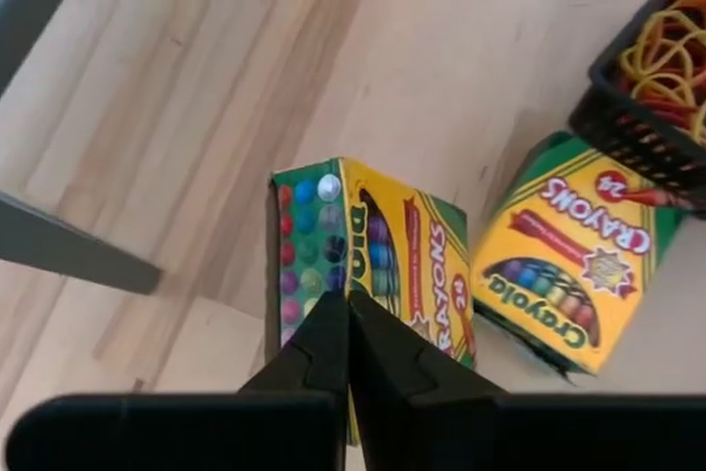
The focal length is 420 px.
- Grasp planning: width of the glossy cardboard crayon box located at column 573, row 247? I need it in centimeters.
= 7.5
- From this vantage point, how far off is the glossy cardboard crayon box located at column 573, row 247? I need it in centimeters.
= 20.0
